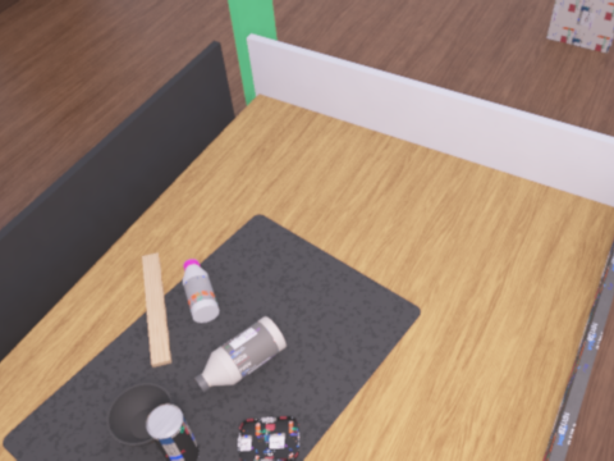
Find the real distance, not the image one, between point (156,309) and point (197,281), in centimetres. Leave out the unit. 9.7
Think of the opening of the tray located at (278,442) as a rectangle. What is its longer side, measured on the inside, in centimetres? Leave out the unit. 9.4
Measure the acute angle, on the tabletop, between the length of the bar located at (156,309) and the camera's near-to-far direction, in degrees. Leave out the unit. 9
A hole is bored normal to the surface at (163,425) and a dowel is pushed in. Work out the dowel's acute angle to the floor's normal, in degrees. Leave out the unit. 0
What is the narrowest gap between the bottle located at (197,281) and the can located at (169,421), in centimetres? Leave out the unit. 22.1
